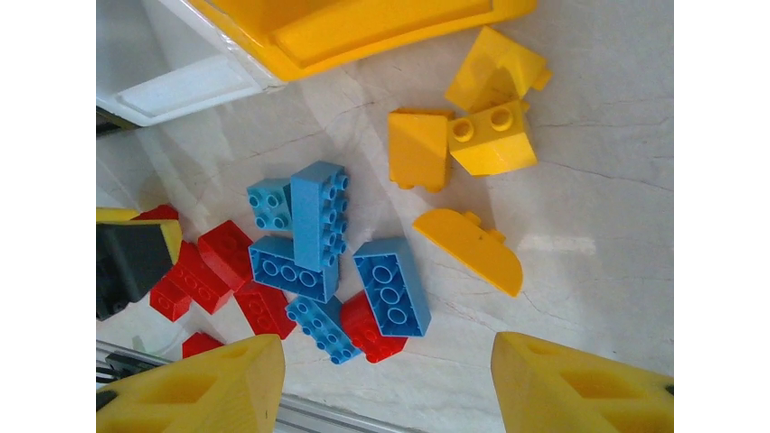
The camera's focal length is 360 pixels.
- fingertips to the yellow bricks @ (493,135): 9.8 centimetres.
